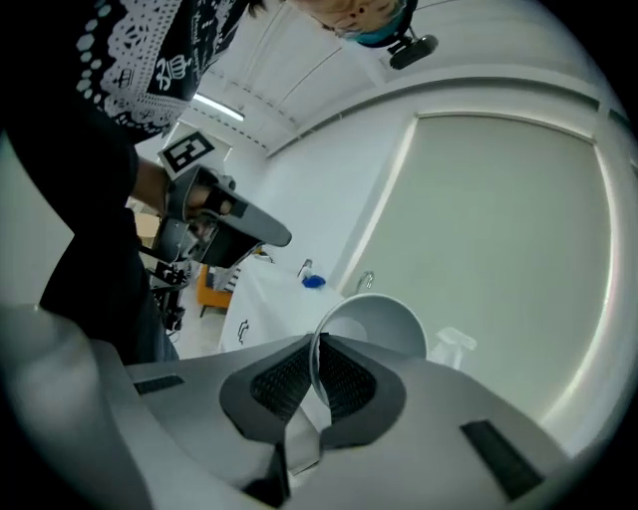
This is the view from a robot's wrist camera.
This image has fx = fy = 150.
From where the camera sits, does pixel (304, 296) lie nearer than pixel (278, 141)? Yes.
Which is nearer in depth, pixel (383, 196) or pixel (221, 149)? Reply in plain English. Should be pixel (383, 196).
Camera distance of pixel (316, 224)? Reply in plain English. 1.28 metres or so.
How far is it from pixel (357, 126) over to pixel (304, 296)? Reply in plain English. About 1.77 metres, straight-line.
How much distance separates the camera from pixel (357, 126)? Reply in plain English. Looks like 1.27 metres.
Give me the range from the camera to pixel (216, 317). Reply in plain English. Maybe 1.22 metres.
